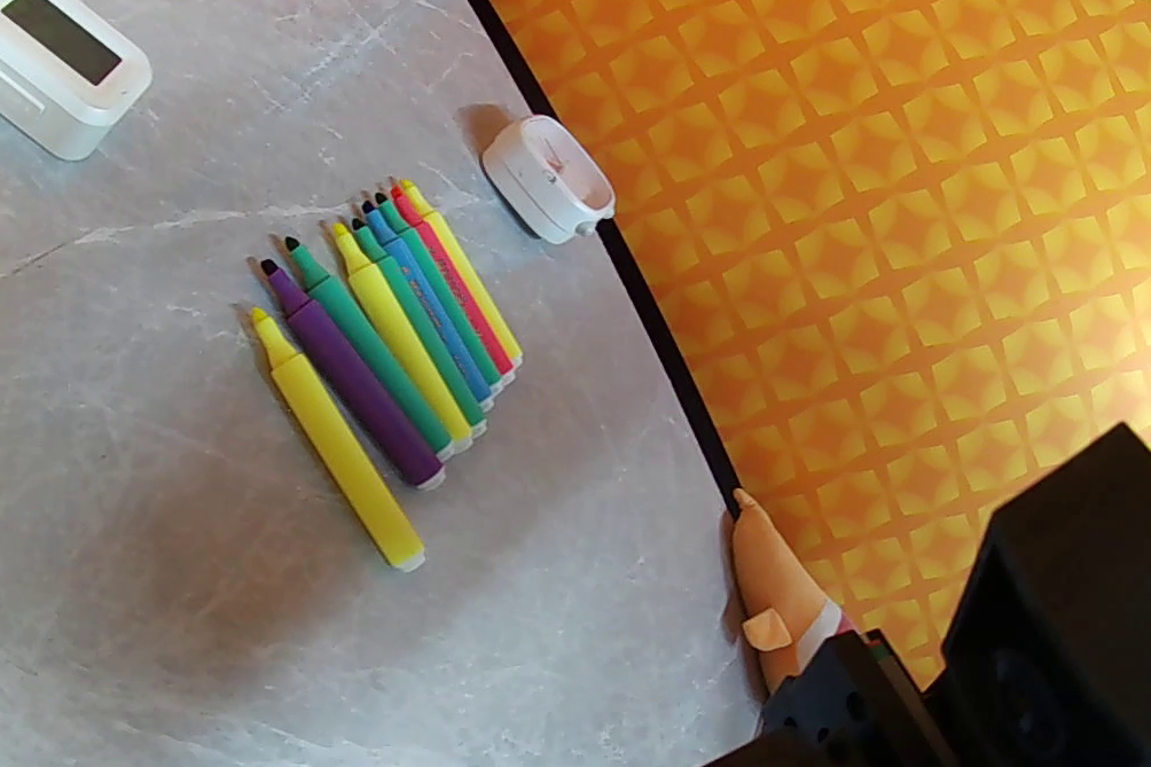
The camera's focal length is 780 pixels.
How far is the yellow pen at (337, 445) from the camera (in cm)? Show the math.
True span ≈ 12.4 cm
Opposite edges: (252, 309), (414, 568)
Apparent span = √((414 − 252)² + (568 − 309)²) = 305 px
Depth = focal length × true span ÷ apparent span = 780 × 12.4 ÷ 305 = 31.7 cm
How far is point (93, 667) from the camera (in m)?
0.198
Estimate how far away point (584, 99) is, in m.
0.660
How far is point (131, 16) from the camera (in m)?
0.271
